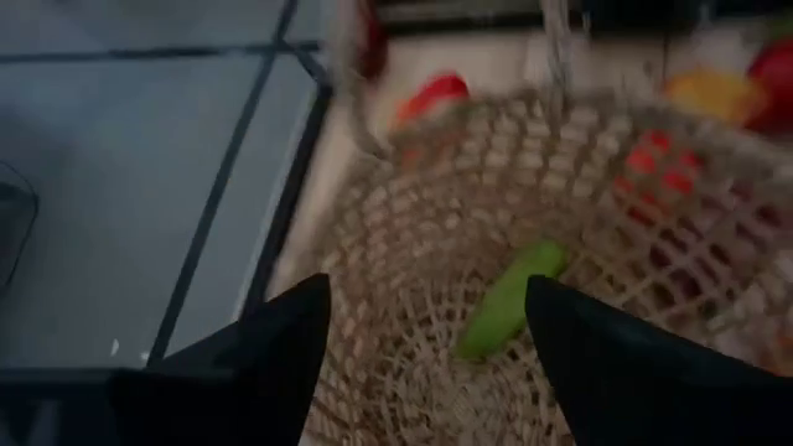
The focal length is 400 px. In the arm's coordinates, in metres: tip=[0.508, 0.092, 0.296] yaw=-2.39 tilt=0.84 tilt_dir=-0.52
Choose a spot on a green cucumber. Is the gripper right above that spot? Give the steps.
Green cucumber: pixel (508, 300)
Spot straight below the gripper: (515, 379)
Gap right in the picture ~ 0.005 m
Gap up in the picture ~ 0.060 m
Picture right, in the arm's axes = (cos(yaw), sin(yaw)) = (cos(-2.39), sin(-2.39)) = (-0.731, -0.683)
Picture up, in the arm's axes = (-sin(yaw), cos(yaw)) = (0.683, -0.731)
Move = gap right * picture right + gap up * picture up = 0.005 * (-0.731, -0.683) + 0.060 * (0.683, -0.731) = (0.037, -0.047) m
Goal = tip + move = (0.508, 0.092) + (0.037, -0.047) = (0.545, 0.045) m
Length of the move = sqrt(0.037**2 + (-0.047)**2) = 0.060 m
Lined up (within 0.02 m)? 0.060 >= 0.02, so no
